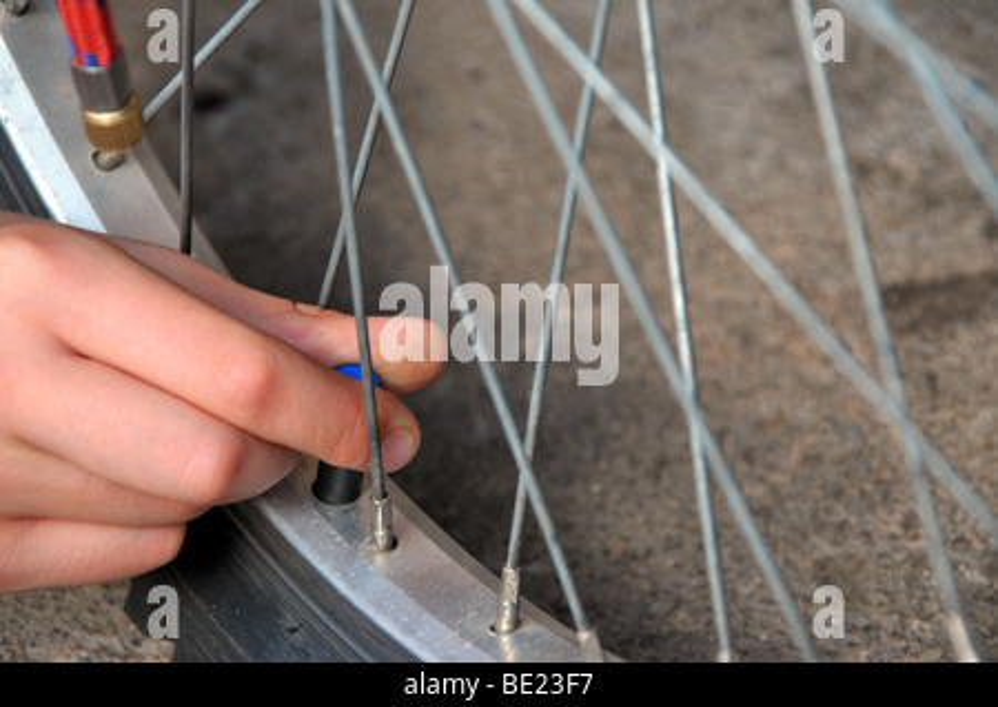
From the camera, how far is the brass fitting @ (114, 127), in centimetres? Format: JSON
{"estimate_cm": 32.4}

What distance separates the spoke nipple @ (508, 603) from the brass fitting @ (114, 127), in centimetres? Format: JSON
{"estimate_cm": 10.8}

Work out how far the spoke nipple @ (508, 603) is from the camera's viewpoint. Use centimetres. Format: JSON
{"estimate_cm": 29.0}

